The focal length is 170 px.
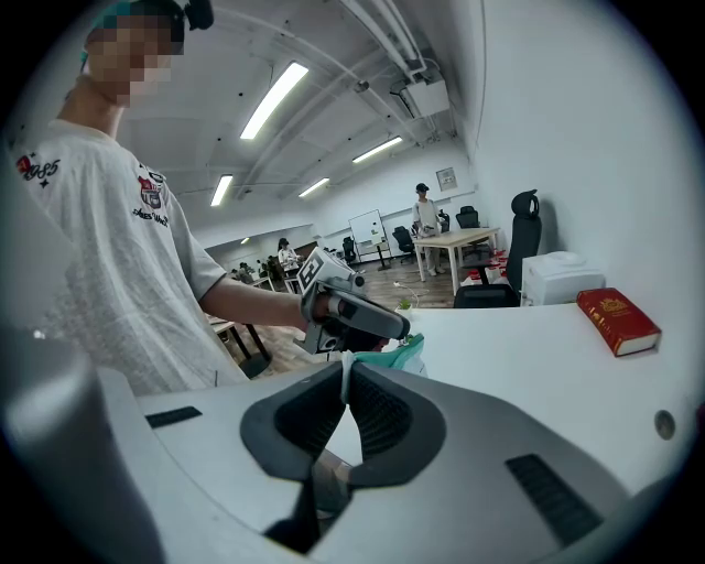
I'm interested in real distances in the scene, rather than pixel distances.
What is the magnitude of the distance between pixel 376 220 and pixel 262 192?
3.836 metres

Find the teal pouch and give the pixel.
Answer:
(405, 355)

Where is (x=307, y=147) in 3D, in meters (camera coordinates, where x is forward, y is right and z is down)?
(3.327, -1.009, -3.200)

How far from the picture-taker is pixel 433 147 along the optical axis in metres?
3.619

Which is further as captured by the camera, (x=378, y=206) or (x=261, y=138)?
(x=378, y=206)

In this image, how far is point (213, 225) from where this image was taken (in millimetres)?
3715

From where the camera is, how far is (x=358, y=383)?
0.091 m

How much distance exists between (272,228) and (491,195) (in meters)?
5.814

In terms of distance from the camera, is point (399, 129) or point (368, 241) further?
point (368, 241)

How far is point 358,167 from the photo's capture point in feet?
15.534

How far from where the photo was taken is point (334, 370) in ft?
0.305

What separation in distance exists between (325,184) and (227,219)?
11.328 feet

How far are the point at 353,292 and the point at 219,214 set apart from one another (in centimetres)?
546.5

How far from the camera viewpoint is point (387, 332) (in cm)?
16.9

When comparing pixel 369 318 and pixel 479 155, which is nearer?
pixel 369 318

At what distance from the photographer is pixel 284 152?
10.533ft

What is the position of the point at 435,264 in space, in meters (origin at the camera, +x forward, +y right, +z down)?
(3.088, 1.706, -0.296)

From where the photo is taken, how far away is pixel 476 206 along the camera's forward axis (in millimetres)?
3675
